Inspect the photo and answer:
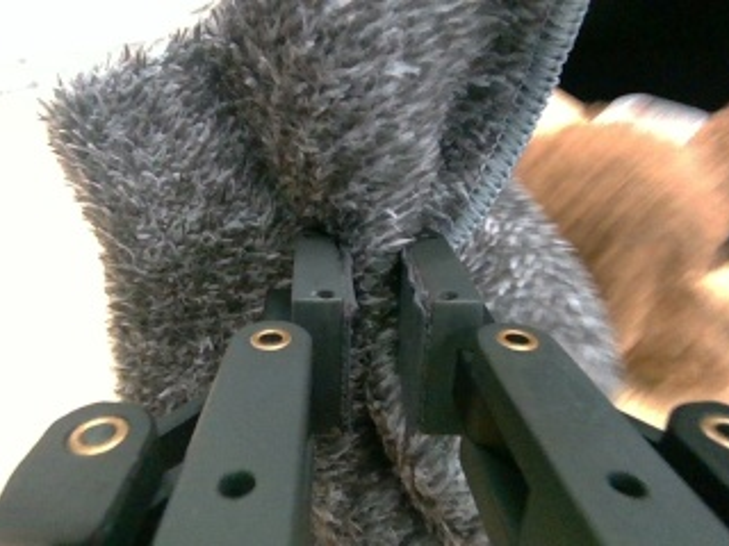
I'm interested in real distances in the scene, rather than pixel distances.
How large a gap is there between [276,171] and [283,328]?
1.60 inches

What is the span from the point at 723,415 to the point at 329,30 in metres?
0.083

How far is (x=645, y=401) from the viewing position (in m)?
0.292

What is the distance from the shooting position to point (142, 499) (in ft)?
0.186

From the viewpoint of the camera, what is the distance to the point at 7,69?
1410 mm

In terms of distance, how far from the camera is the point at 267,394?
6.3 centimetres

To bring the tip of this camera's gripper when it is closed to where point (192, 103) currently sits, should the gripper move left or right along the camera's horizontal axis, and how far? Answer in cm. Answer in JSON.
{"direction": "left", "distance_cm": 3.5}

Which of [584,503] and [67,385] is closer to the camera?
[584,503]

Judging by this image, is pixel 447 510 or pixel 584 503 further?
pixel 447 510

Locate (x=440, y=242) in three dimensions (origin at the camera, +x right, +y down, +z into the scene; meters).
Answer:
(0.016, -0.007, 0.106)

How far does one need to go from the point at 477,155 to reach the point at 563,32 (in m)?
0.028

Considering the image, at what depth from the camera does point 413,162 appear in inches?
3.88

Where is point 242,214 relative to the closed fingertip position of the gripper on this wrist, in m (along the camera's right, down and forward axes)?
(-0.025, -0.008, 0.000)

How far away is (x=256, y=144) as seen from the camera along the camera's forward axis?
4.11 inches

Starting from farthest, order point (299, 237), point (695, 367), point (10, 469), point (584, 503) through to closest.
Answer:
point (695, 367) → point (10, 469) → point (299, 237) → point (584, 503)

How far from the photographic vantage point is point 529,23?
0.324 ft

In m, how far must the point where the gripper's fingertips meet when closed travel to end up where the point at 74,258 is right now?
0.250

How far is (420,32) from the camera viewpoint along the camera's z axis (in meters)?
0.091

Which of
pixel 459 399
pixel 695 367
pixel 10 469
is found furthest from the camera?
pixel 695 367

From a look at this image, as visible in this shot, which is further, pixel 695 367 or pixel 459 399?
pixel 695 367

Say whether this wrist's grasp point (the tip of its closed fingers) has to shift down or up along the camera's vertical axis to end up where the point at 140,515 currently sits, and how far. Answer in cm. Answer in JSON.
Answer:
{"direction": "down", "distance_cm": 3.3}

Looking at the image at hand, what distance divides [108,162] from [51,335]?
0.199 metres

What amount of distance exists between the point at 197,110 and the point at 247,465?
0.255 feet

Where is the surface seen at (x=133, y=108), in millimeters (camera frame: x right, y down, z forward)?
(-48, -34, 99)

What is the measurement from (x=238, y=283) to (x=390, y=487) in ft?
0.180

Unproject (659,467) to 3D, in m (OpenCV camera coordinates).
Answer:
(0.031, 0.020, 0.053)

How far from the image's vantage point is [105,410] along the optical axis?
2.50 inches
